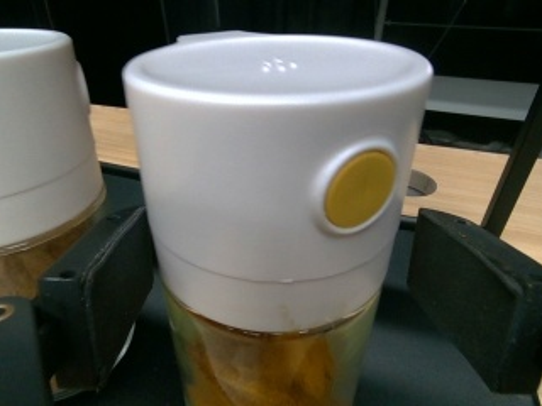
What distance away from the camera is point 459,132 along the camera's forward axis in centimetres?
174.1

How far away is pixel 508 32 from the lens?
139.8 centimetres

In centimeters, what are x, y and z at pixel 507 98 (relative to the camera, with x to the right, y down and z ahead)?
(90.9, -40.3, 147.1)

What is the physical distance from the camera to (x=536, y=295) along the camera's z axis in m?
0.068

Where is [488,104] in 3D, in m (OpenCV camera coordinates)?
(0.828, -0.379, 1.451)

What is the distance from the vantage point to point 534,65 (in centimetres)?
142.5

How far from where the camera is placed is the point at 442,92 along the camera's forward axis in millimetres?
1494

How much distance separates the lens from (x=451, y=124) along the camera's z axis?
5.693ft

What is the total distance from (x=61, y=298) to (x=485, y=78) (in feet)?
5.761

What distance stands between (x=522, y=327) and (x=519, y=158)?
191 mm

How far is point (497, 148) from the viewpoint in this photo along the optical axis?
1.658 metres

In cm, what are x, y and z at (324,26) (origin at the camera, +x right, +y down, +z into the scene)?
(21.9, -73.5, 153.9)

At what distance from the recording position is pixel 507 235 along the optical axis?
248 mm

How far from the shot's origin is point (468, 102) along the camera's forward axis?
1458mm
